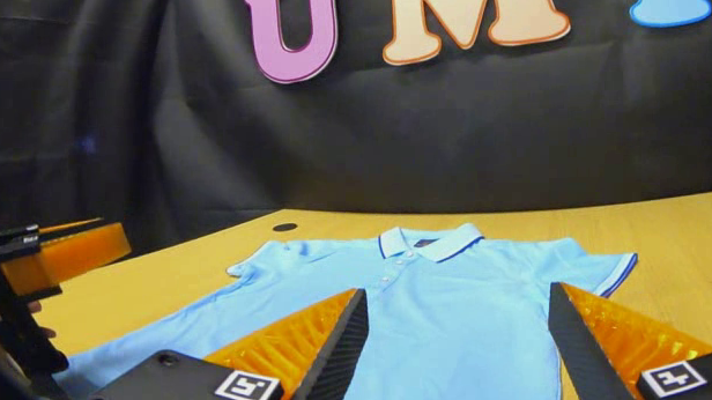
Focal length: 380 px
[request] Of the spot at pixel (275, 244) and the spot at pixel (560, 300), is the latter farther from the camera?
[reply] no
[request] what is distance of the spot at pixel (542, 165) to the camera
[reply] 61.1 cm
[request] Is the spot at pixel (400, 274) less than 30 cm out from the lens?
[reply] no
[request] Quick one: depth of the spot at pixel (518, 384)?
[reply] 23.4 cm
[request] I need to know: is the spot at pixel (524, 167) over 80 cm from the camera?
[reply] no
